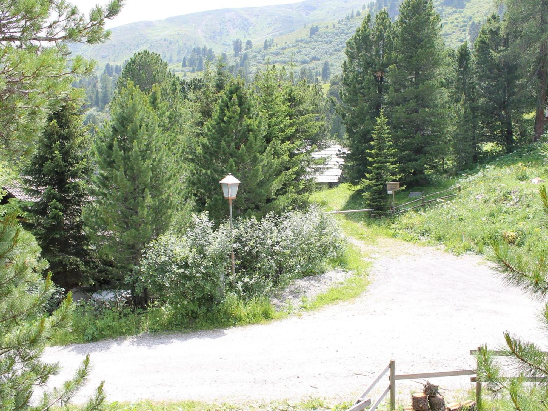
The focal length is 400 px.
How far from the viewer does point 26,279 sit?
12.4 feet

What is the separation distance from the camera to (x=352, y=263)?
15930 millimetres

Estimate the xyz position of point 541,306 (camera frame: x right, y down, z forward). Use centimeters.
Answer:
(720, 271, 1083)

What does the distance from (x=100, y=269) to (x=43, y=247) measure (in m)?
2.19

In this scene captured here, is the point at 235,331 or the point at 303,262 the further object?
the point at 303,262

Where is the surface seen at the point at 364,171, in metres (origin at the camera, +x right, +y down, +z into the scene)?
(6.93, -2.59, 30.72)

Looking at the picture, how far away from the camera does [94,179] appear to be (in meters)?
13.4

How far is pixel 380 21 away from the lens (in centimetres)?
3178

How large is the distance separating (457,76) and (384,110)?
6.57m

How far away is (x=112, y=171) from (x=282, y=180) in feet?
25.7

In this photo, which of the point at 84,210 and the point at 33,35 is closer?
the point at 33,35

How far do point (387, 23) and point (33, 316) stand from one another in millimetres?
33602

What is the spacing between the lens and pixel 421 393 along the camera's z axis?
639cm

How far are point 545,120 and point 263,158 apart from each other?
81.6 feet

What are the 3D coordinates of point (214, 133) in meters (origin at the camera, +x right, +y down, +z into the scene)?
(-2.53, -3.10, 17.20)

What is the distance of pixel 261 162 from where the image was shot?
56.1ft

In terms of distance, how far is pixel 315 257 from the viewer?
1491 centimetres

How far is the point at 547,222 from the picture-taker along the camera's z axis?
11.1 feet

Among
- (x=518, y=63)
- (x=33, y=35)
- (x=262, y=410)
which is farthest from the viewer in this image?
(x=518, y=63)

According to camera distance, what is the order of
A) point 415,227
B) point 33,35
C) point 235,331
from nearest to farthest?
point 33,35 → point 235,331 → point 415,227

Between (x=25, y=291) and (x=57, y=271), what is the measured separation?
12706mm

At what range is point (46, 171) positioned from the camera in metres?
14.7

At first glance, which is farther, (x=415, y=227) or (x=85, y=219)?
(x=415, y=227)
